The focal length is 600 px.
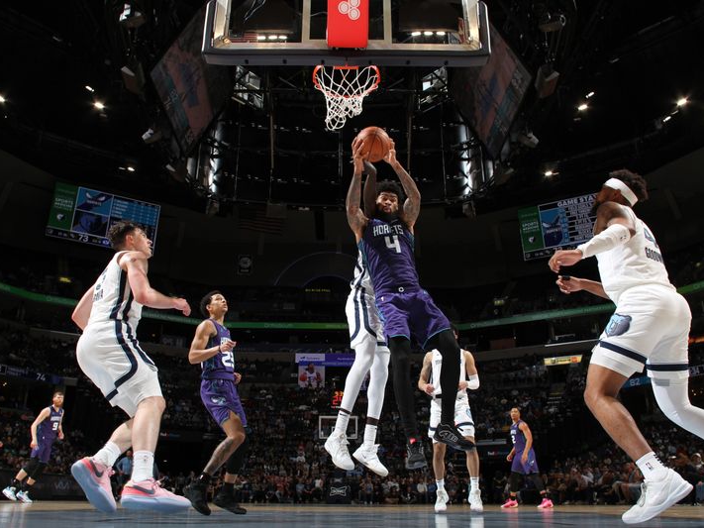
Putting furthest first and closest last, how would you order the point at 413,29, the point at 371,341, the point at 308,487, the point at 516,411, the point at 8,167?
the point at 8,167, the point at 308,487, the point at 516,411, the point at 413,29, the point at 371,341

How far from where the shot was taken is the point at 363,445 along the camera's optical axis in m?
5.24

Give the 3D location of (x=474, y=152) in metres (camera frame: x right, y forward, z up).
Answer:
(4.20, 20.61, 3.83)

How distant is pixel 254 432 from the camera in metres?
25.4

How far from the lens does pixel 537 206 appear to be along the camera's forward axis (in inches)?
1067

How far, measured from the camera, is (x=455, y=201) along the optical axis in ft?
66.9

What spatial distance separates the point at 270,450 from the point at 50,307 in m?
15.7

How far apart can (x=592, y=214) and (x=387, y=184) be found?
179 centimetres

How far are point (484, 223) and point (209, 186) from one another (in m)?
18.5

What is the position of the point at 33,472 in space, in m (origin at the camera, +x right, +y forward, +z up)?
(-6.00, 11.21, -3.91)

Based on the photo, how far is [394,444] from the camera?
2417 centimetres

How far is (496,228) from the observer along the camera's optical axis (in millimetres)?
33962

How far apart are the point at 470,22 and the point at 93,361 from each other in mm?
5857

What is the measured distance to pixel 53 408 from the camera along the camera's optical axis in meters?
11.9

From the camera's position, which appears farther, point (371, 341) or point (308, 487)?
point (308, 487)

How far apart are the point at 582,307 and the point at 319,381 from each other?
14.3m

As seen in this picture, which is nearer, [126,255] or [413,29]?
[126,255]

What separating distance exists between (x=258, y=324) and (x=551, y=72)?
24.3m

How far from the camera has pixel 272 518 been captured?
17.1ft

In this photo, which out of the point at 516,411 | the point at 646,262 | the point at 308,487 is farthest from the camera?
the point at 308,487

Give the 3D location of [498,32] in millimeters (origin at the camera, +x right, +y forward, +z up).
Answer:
(3386, 13925, 5355)

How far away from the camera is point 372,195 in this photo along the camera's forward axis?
17.7 feet

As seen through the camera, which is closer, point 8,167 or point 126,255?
point 126,255
